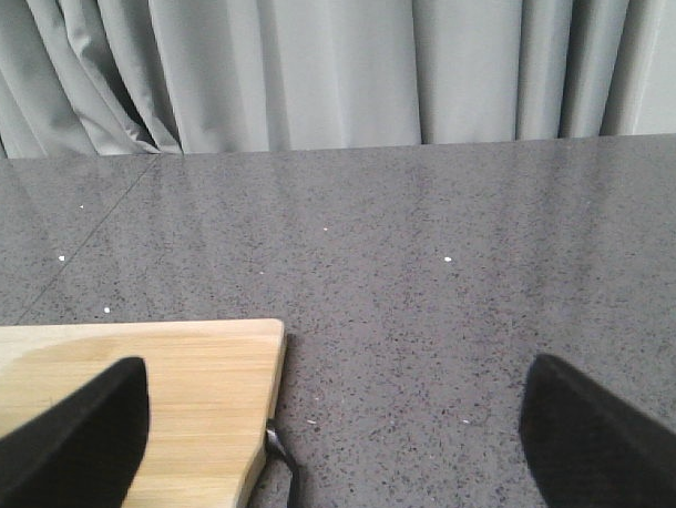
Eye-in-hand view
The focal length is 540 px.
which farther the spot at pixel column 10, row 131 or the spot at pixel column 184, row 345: spot at pixel column 10, row 131
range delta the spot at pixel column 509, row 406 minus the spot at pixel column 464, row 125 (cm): -33
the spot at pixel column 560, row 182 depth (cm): 54
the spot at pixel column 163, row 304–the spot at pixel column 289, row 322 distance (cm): 10
